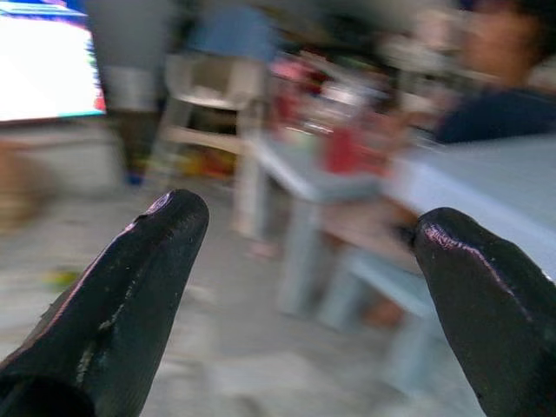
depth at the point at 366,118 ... 92.4 centimeters
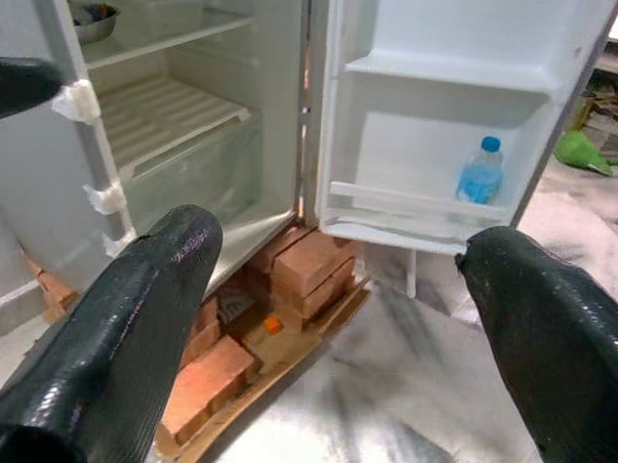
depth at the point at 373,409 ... 88.0 centimeters
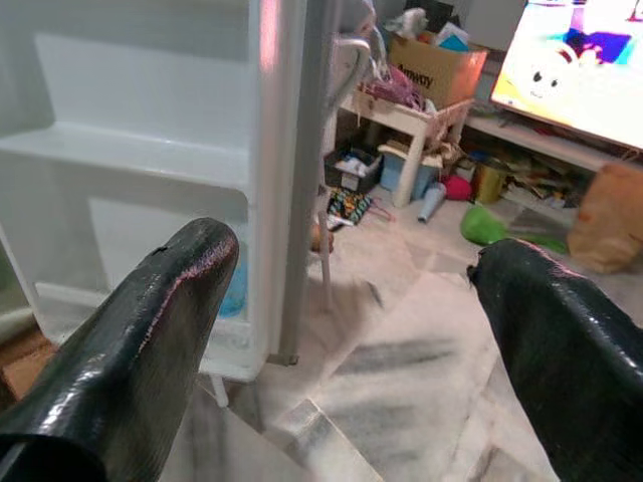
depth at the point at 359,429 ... 89.8 centimeters
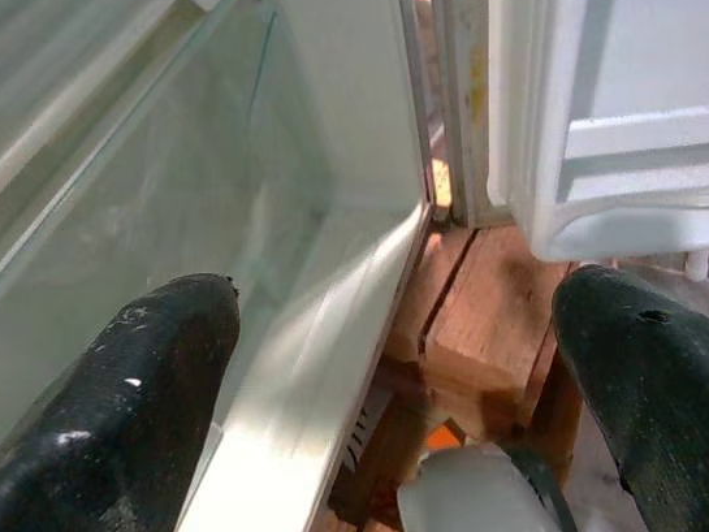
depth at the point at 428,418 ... 58.8 centimeters
